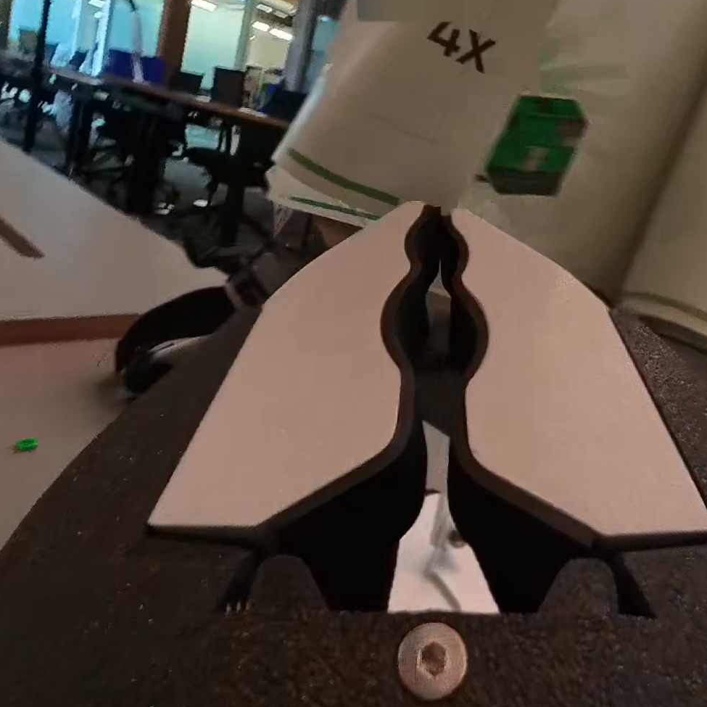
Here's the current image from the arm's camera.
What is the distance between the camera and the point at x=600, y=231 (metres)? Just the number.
0.178
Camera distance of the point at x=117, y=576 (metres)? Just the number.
0.068
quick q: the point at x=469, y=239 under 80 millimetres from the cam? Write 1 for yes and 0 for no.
0
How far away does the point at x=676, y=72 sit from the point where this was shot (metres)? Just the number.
0.173
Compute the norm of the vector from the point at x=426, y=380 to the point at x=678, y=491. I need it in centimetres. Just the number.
48.4
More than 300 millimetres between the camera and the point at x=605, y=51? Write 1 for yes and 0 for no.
0
